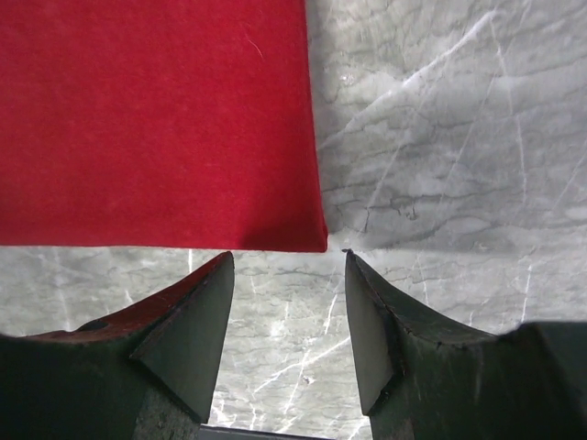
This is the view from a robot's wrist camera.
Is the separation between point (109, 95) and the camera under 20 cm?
Yes.
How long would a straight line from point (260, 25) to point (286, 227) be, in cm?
7.6 cm.
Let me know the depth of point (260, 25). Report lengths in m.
0.110 m.
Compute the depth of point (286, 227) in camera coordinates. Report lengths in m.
0.152 m.
